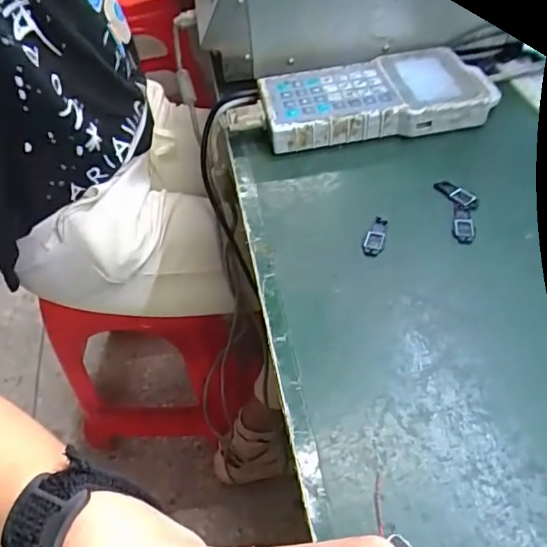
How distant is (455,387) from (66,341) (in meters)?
0.71

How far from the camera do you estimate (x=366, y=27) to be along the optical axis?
54.9 cm

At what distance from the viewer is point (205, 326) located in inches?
30.64

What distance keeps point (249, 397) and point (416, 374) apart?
596 millimetres

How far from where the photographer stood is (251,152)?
0.51 m

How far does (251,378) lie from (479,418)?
0.59 metres

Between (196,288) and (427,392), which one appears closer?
(427,392)

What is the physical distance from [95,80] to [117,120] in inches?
2.10

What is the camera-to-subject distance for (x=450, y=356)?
35.1 centimetres

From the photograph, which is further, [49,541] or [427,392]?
[427,392]

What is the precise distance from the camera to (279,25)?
0.52 m

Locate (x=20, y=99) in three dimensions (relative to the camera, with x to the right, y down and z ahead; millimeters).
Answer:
(-244, -167, 519)

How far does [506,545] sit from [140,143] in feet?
1.99

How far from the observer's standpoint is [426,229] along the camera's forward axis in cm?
42.8

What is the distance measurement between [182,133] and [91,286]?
274 mm

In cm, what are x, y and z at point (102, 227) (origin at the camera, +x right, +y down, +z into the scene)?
(-20.9, -5.7, 65.9)

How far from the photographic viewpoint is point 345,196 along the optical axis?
0.46m

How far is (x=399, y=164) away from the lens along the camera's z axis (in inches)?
18.89

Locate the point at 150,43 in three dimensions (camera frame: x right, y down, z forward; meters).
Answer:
(-0.369, -0.692, 1.619)

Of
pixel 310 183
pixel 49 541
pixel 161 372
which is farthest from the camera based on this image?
pixel 161 372

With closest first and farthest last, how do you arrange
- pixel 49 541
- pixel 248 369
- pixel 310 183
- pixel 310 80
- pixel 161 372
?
pixel 49 541, pixel 310 183, pixel 310 80, pixel 248 369, pixel 161 372

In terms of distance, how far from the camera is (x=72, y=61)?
1.971 feet

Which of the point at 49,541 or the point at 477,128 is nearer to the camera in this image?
the point at 49,541
